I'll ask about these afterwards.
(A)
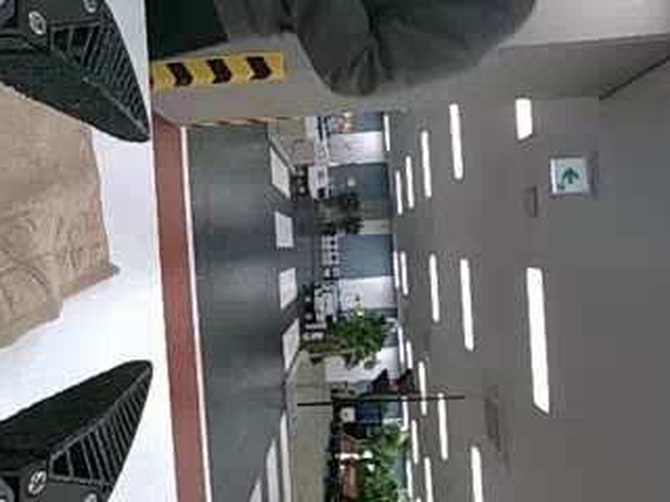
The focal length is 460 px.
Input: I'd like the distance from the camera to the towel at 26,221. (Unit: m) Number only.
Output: 0.33
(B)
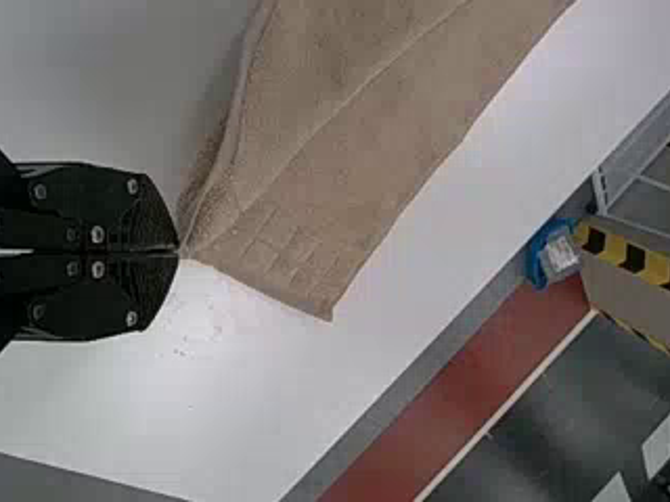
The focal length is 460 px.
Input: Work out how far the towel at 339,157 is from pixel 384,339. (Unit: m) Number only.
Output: 0.23
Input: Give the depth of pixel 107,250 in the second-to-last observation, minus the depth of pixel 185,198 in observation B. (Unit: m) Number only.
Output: 0.13
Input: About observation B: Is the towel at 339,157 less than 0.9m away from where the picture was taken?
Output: Yes.
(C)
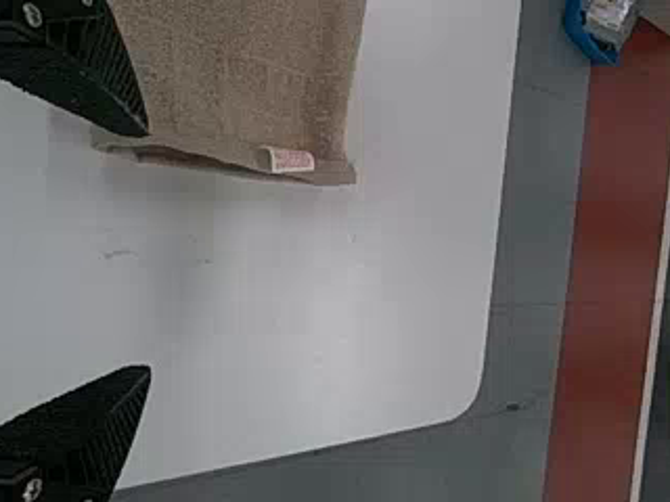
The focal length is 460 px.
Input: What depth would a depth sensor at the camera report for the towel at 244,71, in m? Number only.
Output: 0.27
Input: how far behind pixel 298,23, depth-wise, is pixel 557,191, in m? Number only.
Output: 1.55
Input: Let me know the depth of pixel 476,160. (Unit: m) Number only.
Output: 0.39
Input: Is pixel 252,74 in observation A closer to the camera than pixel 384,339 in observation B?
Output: No.
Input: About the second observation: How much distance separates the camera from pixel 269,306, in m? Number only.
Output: 0.41
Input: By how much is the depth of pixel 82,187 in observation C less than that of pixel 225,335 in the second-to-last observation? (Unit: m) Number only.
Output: 0.16
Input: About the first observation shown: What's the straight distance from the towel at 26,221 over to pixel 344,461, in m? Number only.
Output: 9.62
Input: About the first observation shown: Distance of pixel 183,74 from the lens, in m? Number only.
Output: 2.15
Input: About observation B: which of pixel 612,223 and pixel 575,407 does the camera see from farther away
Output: pixel 575,407
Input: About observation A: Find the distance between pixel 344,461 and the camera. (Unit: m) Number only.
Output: 8.98
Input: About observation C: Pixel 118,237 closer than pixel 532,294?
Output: Yes.
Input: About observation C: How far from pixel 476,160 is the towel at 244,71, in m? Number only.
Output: 0.22
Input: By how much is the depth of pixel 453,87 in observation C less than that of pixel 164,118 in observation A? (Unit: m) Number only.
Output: 2.35
